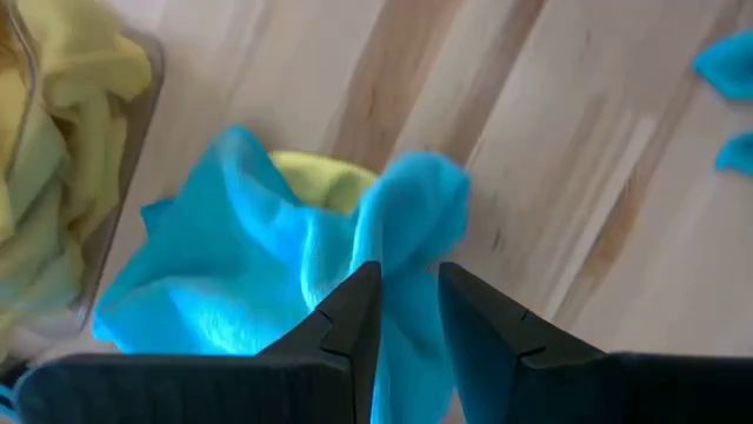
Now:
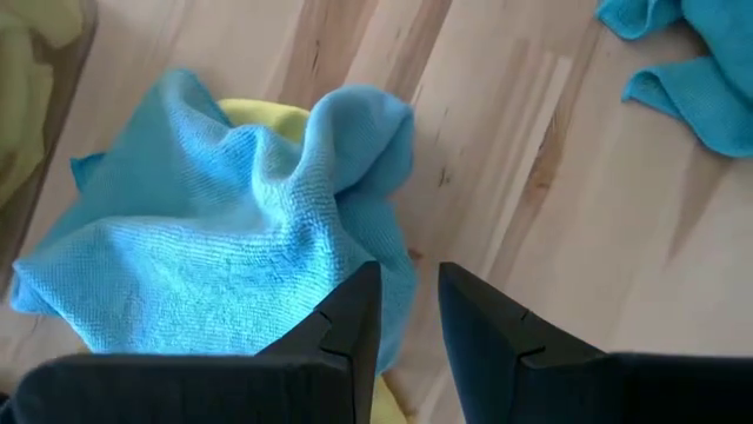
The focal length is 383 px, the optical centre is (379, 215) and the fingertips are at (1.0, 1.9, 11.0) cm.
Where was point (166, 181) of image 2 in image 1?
[224, 237]
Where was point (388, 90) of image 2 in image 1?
[445, 148]
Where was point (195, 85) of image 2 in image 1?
[253, 149]
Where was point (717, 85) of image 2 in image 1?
out of view
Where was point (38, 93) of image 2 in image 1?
[113, 149]
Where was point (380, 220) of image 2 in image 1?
[426, 300]
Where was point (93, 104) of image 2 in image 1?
[160, 150]
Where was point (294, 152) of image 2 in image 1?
[345, 238]
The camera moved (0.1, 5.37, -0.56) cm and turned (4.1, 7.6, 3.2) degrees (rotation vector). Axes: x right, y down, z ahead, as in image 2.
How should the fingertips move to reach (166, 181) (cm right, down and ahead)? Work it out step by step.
Match in image 1: (224, 237)
Lens distortion: small
With the camera's turn undone = (224, 237) rotated by (-4.1, -7.6, -3.2) degrees = (162, 278)
Disparity in y = 278 - 181 = 97 px
Pixels from centre = 278 - 215 = 63 px
Depth = (focal length * move down - pixels from centre * move ahead) / disparity = (383 * 5.37 - 63 * (-0.56)) / 97 = (2056.71 - (-35.28)) / 97 = 2091.99 / 97 = 21.6 cm
Right of the camera = (x - centre x) * depth / focal length = (166 - 379) * 21.6 / 383 = -12.0 cm
Down from the camera = (y - centre y) * depth / focal length = (181 - 215) * 21.6 / 383 = -1.9 cm
From the fingertips = (right, down, depth) - fingertips = (-12.0, -1.9, 21.6) - (1.0, 1.9, 11.0) = (-13.0, -3.8, 10.6) cm
If I closed now, would that point be between the fingertips? no
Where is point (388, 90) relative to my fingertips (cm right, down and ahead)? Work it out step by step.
Match in image 1: (445, 148)
Lens distortion: small
With the camera's turn undone = (445, 148) rotated by (-4.1, -7.6, -3.2) degrees = (390, 175)
Disparity in y = 175 - 90 = 85 px
Pixels from centre = 175 - 215 = -40 px
Depth = (focal length * move down - pixels from centre * move ahead) / disparity = (383 * 5.37 - (-40) * (-0.56)) / 85 = (2056.71 - 22.4) / 85 = 2034.31 / 85 = 23.9 cm
Right of the camera = (x - centre x) * depth / focal length = (388 - 379) * 23.9 / 383 = 0.6 cm
Down from the camera = (y - centre y) * depth / focal length = (90 - 215) * 23.9 / 383 = -7.8 cm
From the fingertips = (right, down, depth) - fingertips = (0.6, -7.8, 23.9) - (1.0, 1.9, 11.0) = (-0.4, -9.7, 12.9) cm
If I closed now, would that point be between the fingertips? no
